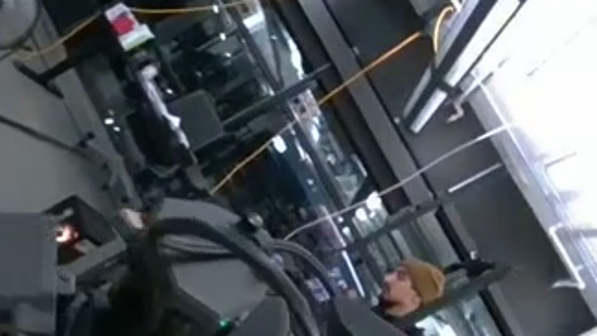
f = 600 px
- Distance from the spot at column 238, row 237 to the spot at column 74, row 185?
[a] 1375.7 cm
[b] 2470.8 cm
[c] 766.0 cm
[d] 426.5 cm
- d
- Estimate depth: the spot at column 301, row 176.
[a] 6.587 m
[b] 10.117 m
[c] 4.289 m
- c
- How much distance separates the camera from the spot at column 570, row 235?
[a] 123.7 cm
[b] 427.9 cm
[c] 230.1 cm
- b
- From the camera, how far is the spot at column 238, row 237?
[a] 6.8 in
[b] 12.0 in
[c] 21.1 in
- b
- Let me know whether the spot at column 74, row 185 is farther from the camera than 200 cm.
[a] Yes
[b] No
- a
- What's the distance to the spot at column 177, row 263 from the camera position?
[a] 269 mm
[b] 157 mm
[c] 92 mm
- a
